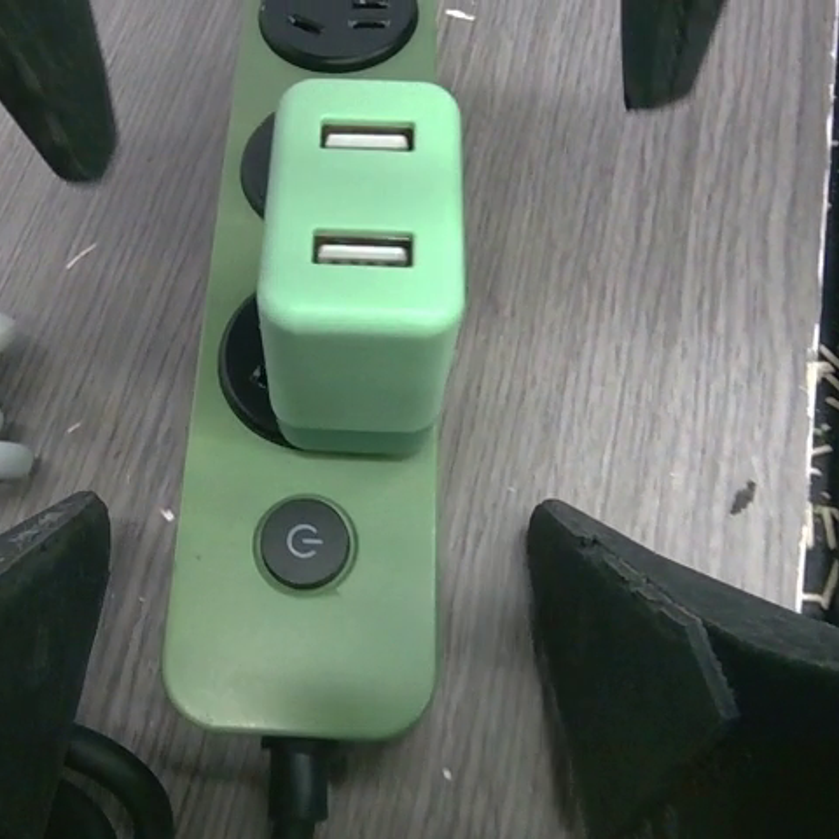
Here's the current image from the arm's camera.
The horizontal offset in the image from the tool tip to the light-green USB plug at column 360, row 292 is 6 millimeters to the right.
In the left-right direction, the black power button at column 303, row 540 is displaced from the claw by 2 millimeters to the left.
